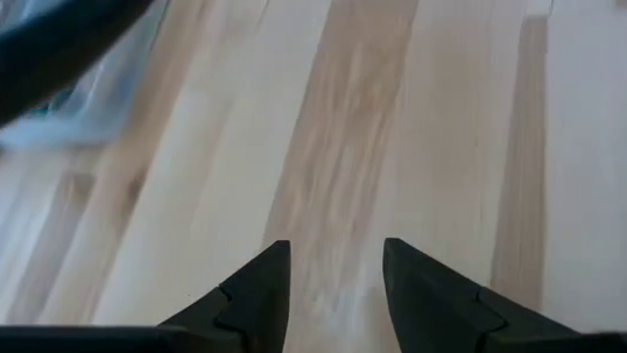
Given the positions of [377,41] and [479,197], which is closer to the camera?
[479,197]

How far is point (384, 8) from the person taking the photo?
0.610 feet

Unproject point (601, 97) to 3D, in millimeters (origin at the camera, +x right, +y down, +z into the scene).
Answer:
(99, -27, 132)

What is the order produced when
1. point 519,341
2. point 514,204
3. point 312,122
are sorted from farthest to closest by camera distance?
point 312,122 > point 514,204 > point 519,341

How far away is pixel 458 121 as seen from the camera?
0.149 metres

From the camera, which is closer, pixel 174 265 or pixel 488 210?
pixel 488 210

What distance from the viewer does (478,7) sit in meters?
0.165

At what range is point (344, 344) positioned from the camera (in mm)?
133

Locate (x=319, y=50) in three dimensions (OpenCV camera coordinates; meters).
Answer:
(0.003, -0.063, 0.192)

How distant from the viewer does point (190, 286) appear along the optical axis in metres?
0.170

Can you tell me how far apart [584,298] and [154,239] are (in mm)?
180

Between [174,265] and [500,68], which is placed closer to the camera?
[500,68]

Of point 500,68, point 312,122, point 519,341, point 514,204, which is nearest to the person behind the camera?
point 519,341

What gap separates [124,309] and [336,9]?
0.185 metres

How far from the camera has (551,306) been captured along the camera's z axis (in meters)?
0.114

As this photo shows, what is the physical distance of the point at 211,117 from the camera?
0.206 m

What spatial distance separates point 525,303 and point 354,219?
0.209 feet

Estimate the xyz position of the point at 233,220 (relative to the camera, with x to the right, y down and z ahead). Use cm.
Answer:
(-3.7, 2.1, 17.4)

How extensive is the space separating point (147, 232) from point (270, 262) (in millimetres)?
132

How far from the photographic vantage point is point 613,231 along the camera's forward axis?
0.379 feet

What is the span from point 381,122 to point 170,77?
0.144m

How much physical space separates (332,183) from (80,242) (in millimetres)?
155

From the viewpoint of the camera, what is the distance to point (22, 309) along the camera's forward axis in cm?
21.1
